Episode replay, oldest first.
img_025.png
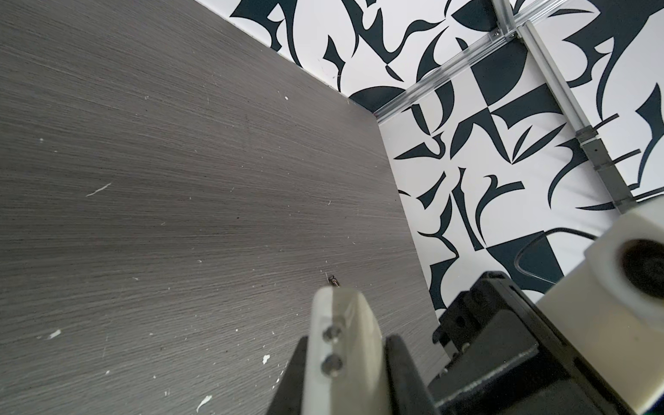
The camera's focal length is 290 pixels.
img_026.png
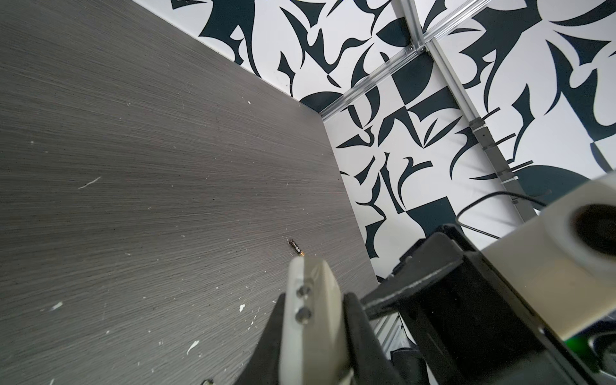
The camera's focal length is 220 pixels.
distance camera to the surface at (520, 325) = 0.109 meters
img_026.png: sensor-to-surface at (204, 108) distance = 0.416 meters
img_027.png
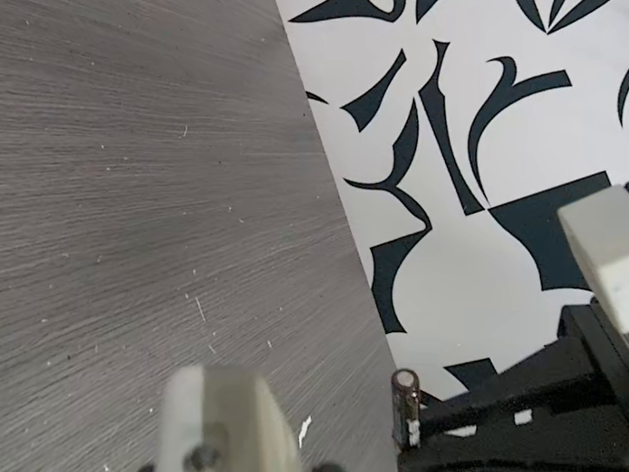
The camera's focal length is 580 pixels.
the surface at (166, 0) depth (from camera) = 0.486 meters
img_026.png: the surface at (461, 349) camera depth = 0.133 meters
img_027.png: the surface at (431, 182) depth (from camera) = 0.787 meters
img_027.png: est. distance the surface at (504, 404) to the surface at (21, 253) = 0.227 meters
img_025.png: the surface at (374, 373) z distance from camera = 0.075 meters
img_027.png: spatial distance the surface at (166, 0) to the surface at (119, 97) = 0.144 meters
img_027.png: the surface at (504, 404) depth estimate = 0.243 meters
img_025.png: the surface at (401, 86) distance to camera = 0.844 meters
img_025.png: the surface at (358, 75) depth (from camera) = 0.763 meters
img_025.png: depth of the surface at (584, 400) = 0.109 meters
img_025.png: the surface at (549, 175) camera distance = 0.642 meters
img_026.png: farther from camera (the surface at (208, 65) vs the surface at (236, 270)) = the surface at (208, 65)
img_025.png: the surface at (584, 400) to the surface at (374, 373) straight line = 0.096 meters
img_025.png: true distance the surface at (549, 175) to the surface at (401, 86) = 0.456 meters
